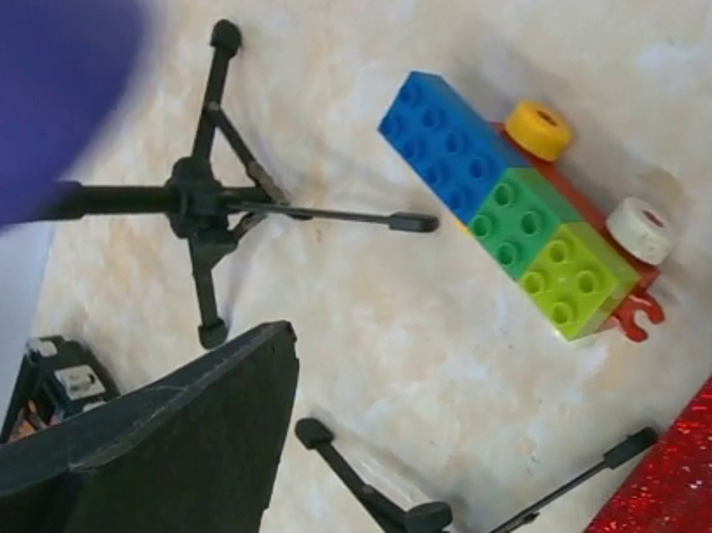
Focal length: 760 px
Say which is nearer to the lens: the surface at (212, 207) or the surface at (520, 332). the surface at (520, 332)
The surface at (84, 296) to the surface at (431, 170), how far? 40.2 centimetres
Camera distance of the surface at (312, 27)? 42.7 centimetres
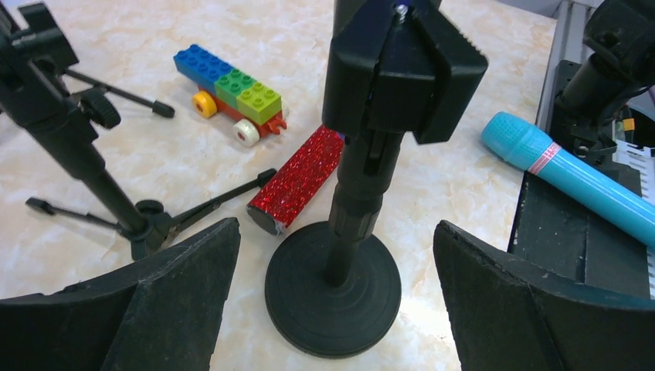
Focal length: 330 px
Say which is nearer to the lens: the surface at (134, 59) or the surface at (32, 229). the surface at (32, 229)
The surface at (365, 22) to the surface at (134, 59), how far? 43.7 centimetres
Camera distance of the surface at (602, 96)? 36.7 centimetres
